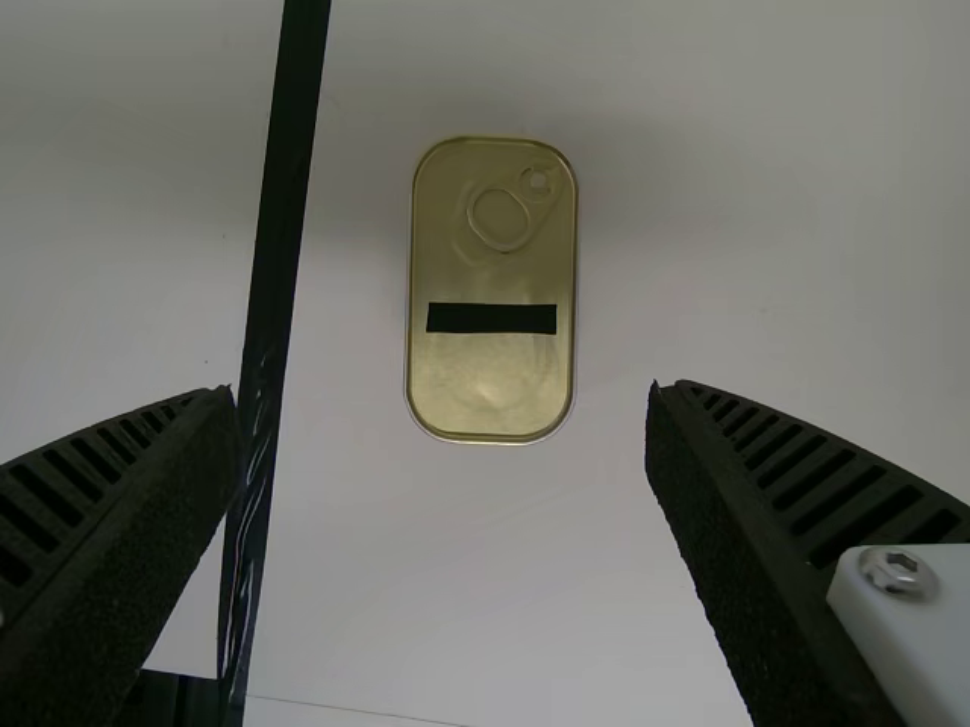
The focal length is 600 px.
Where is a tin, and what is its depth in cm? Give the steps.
Location: (488, 365)
Edge pixels: (487, 442), (496, 138)
Apparent span = √((496 - 487)² + (442 - 138)²) = 304 px
Real span ≈ 10.0 cm
Depth = focal length × real span / apparent span = 600 × 10.0 / 304 = 19.7 cm
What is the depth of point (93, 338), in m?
0.242
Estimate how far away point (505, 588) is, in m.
0.249
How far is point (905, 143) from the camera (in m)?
0.244
